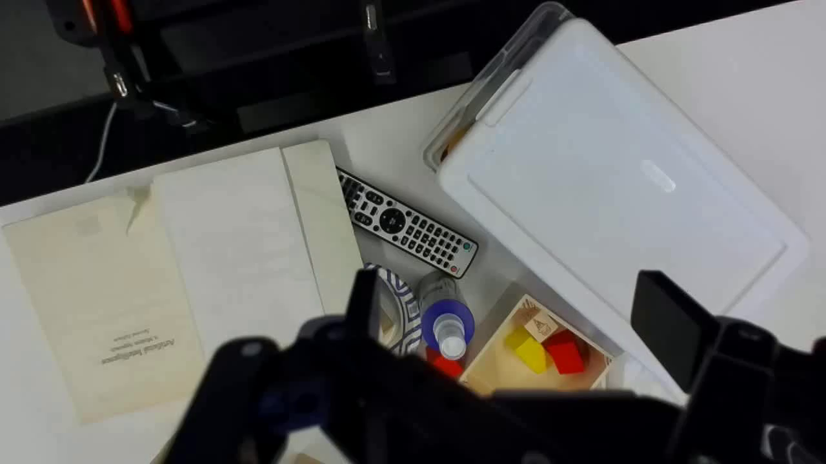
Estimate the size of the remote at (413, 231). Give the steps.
True span ≈ 17.0 cm
Edges: (343, 193), (470, 262)
Apparent span = sqrt((470 - 343)^2 + (262 - 193)^2) = 145 px
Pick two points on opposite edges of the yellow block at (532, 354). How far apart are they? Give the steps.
True span ≈ 5.9 cm
Edges: (511, 333), (546, 368)
Apparent span = sqrt((546 - 511)^2 + (368 - 333)^2) = 49 px
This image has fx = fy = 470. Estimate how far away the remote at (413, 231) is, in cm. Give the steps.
Depth = focal length * true span / apparent span = 470 * 17.0 / 145 = 55.1 cm
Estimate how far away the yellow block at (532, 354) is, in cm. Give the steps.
Depth = focal length * true span / apparent span = 470 * 5.9 / 49 = 56.6 cm
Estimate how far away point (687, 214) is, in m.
0.447
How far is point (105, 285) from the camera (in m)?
0.521
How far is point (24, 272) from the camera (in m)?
0.517
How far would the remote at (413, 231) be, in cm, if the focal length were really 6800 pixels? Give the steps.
Depth = focal length * true span / apparent span = 6800 * 17.0 / 145 = 797.2 cm
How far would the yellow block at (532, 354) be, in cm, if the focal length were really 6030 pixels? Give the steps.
Depth = focal length * true span / apparent span = 6030 * 5.9 / 49 = 726.1 cm
